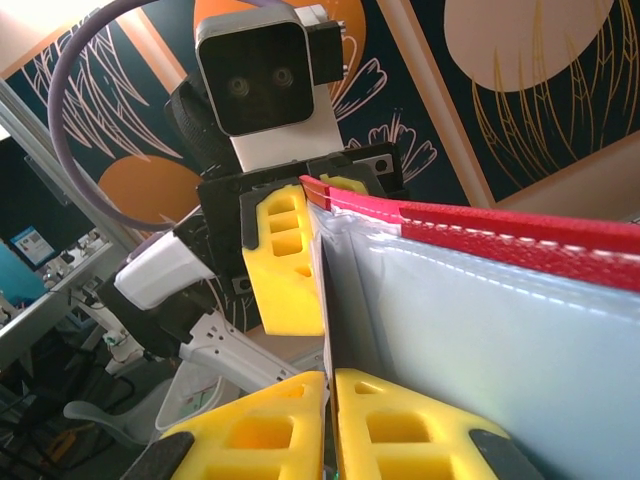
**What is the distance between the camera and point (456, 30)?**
60.6 cm

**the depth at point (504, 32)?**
60.8 cm

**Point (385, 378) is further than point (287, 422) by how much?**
2.5 cm

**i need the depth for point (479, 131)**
67.5 cm

